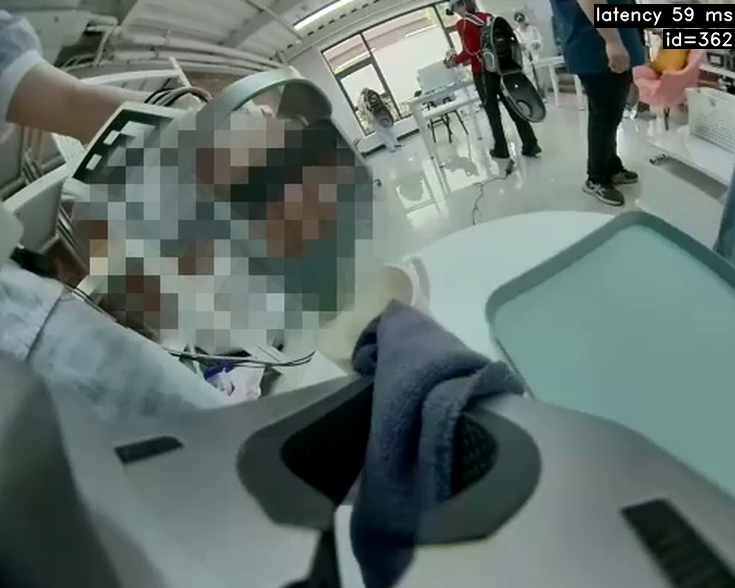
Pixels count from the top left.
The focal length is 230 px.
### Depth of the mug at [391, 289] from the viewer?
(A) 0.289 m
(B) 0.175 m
B

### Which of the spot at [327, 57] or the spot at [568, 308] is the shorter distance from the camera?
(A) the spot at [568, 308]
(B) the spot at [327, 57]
A

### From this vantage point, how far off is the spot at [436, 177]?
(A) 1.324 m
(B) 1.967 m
B

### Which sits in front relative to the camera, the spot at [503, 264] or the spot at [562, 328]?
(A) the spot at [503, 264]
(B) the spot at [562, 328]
B

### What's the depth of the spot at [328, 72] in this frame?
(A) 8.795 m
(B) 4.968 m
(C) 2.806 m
C

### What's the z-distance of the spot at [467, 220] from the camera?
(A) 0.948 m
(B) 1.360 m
B

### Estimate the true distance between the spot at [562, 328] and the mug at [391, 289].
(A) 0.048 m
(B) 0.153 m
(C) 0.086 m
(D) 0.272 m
B

